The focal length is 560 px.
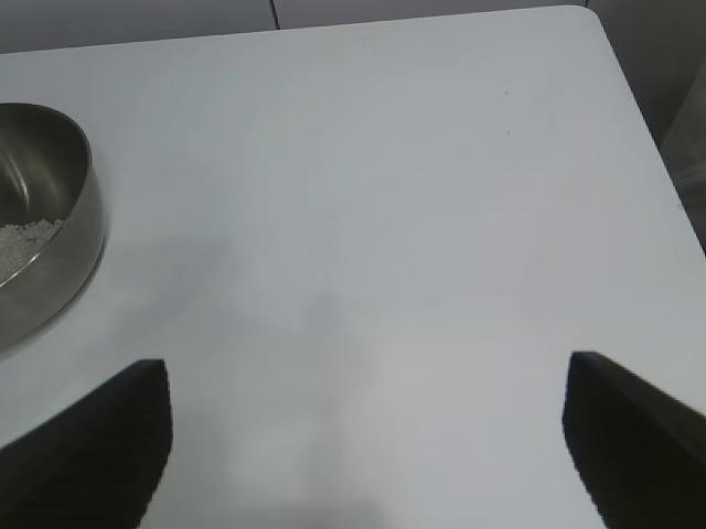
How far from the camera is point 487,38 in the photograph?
0.590 m

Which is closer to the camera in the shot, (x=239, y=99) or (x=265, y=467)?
(x=265, y=467)

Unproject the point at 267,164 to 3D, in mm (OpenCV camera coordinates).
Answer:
(-78, -77, 497)

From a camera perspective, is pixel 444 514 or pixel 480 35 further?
pixel 480 35

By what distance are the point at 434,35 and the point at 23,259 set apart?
440 millimetres

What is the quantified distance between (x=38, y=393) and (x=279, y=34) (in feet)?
1.410

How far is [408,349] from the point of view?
37.7 cm

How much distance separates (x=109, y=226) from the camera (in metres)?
0.460

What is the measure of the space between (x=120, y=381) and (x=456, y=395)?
27.9cm

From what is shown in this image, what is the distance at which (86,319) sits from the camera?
403 mm

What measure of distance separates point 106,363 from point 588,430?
1.128 ft

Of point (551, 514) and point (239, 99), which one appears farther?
point (239, 99)

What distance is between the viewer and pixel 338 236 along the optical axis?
1.452 ft

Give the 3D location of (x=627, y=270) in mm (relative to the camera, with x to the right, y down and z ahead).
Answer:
(193, 13, 407)

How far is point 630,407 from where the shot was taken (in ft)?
0.315

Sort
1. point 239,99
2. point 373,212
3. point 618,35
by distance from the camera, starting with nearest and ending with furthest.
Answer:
1. point 373,212
2. point 239,99
3. point 618,35

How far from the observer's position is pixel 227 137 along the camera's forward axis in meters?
0.522

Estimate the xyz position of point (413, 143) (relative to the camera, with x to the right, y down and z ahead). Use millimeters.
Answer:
(50, -97, 503)

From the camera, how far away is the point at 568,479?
31.9 centimetres

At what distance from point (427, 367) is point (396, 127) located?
0.793ft

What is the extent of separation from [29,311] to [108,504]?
1.030 ft

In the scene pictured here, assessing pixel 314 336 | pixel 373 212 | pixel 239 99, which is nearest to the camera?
pixel 314 336

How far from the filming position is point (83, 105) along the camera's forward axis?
56.0 centimetres
